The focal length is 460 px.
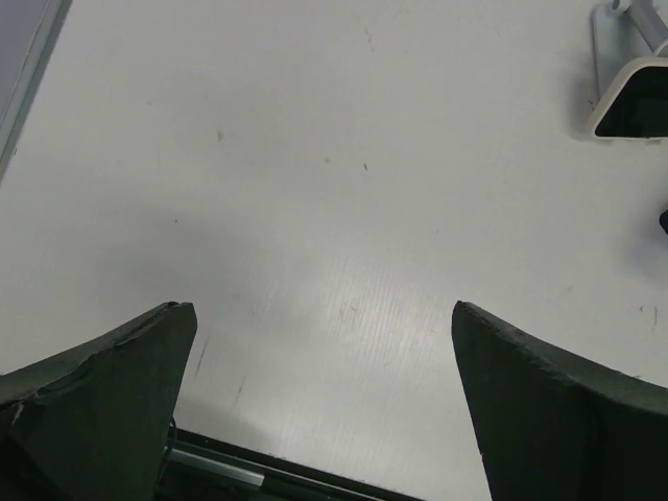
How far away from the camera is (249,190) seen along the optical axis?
0.408 m

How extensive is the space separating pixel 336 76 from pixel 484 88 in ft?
0.474

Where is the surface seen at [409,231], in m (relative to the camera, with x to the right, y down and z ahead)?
(0.070, -0.018, 0.423)

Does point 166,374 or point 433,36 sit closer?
point 166,374

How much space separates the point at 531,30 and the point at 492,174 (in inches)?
5.99

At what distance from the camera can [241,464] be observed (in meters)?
0.391

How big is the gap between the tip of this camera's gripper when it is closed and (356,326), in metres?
0.268

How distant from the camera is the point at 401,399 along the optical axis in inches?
16.19

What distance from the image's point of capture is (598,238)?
1.458 feet

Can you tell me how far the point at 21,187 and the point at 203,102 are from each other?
0.572 feet

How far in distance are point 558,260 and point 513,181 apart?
88 mm

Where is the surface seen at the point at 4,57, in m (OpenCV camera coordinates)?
(-0.289, -0.169, 0.388)

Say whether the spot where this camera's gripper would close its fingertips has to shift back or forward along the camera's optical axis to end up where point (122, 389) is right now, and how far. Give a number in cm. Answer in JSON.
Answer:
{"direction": "back", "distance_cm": 5.1}

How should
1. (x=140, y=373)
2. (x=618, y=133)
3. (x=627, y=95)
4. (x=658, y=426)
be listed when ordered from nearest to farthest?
1. (x=658, y=426)
2. (x=140, y=373)
3. (x=627, y=95)
4. (x=618, y=133)

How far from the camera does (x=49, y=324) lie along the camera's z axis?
15.03 inches

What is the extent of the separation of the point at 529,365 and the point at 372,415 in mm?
339

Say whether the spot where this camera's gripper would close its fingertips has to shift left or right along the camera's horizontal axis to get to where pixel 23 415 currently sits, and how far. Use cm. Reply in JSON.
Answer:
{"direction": "left", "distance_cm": 4.2}

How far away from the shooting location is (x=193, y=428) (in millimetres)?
389

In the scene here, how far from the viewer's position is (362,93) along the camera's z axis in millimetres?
426

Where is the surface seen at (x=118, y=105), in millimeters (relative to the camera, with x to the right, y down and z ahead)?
(-193, -129, 400)

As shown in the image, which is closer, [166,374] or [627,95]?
[166,374]

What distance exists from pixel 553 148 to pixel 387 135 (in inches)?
6.51

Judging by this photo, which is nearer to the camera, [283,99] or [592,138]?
[283,99]

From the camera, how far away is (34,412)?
0.225ft

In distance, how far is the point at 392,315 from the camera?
16.36 inches

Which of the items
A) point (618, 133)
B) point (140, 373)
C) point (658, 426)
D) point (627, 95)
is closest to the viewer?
point (658, 426)

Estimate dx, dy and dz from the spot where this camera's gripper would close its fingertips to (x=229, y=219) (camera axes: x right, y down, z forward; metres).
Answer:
(-0.089, -0.047, 0.256)
